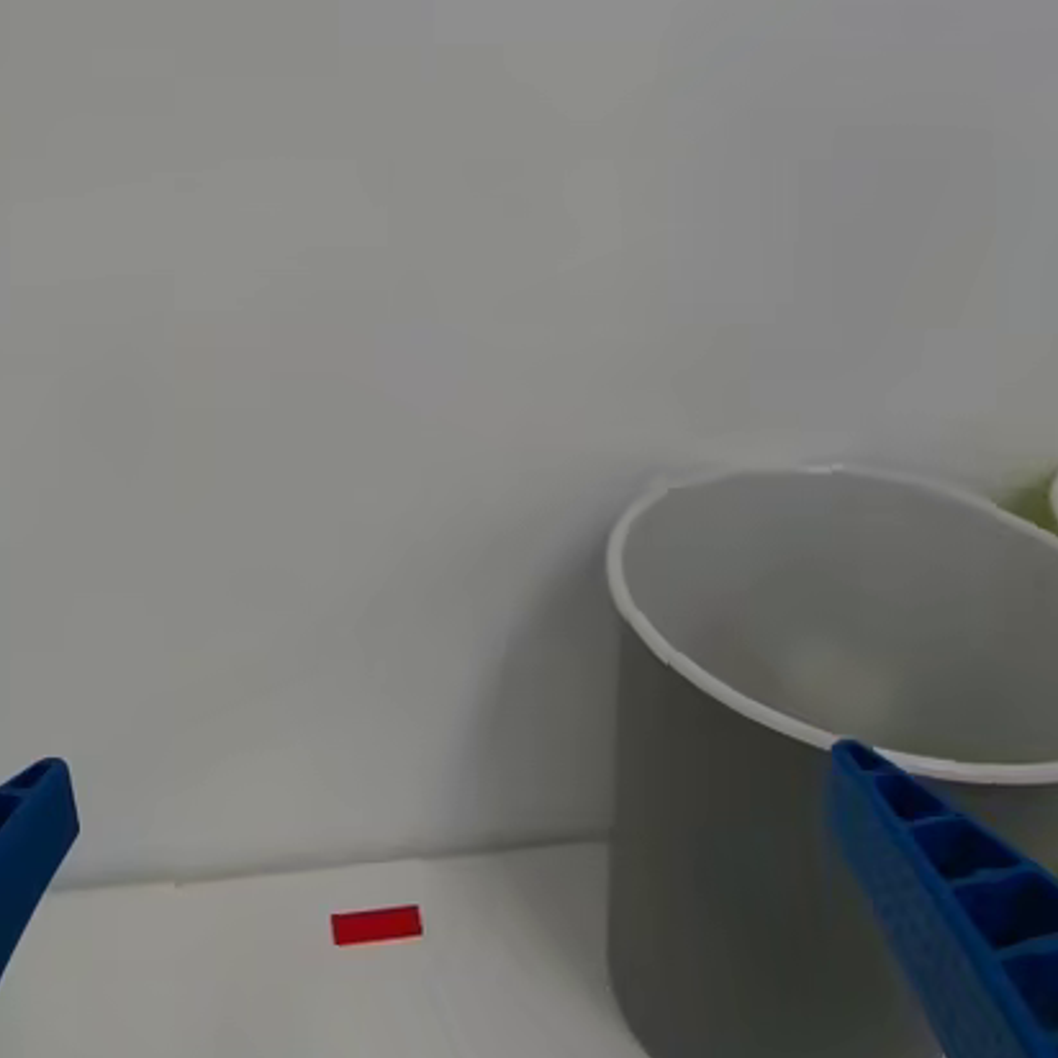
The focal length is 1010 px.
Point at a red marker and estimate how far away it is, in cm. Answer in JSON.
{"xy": [376, 928], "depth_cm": 51.1}
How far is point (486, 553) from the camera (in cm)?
47.3
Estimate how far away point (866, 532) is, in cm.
47.7
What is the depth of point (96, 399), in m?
0.409
